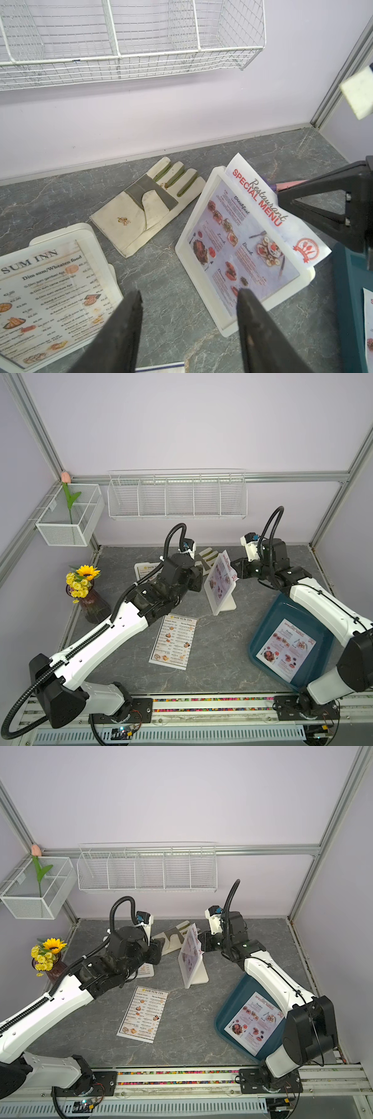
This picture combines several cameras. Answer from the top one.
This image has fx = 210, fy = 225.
fingertips to the SPECIAL MENU sheet at pixel (301, 235): 159 millimeters
forward distance from the gripper tips along the tool axis to the DIM SUM INN menu at pixel (13, 300): 91 millimeters
TCP lateral offset to the DIM SUM INN menu at pixel (13, 300): left 191 millimeters
tool tip to the cream work glove at pixel (151, 203) along axis: 358 millimeters
lateral correction for the cream work glove at pixel (151, 203): left
